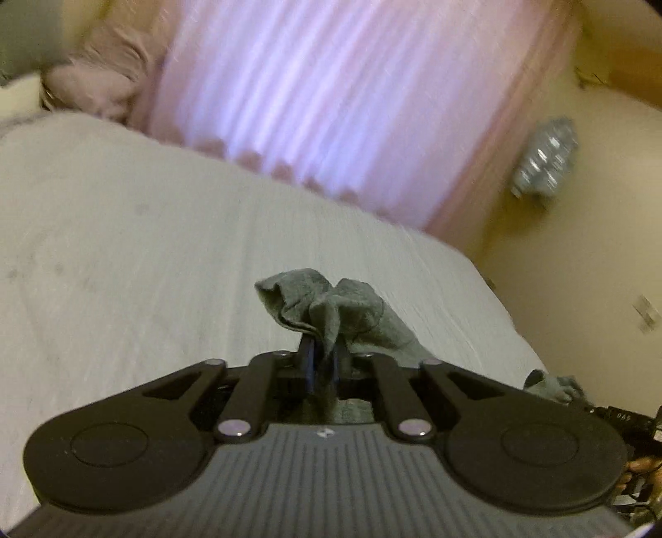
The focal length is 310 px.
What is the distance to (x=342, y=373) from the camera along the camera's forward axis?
0.098 metres

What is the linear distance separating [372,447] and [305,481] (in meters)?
0.016

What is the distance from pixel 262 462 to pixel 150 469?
0.023 metres

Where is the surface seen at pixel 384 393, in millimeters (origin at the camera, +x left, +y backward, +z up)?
(-15, -76, -32)

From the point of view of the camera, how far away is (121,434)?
0.164ft

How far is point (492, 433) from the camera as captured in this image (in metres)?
0.054

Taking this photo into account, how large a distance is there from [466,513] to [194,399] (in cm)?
6.8

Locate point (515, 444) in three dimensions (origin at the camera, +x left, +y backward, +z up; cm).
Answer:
(-4.0, -4.9, -3.6)

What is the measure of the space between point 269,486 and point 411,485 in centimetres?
2.6

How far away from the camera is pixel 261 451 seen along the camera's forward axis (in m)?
0.054

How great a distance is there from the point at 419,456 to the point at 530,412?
0.105 feet

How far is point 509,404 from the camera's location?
0.206ft

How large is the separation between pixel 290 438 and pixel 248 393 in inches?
0.84

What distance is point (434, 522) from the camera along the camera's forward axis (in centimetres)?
3.6

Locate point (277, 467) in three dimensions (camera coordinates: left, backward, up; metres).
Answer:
(0.010, -0.050, -0.037)

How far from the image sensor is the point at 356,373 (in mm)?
99

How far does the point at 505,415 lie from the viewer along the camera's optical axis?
0.194 feet

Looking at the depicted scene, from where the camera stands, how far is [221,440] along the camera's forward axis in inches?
2.26
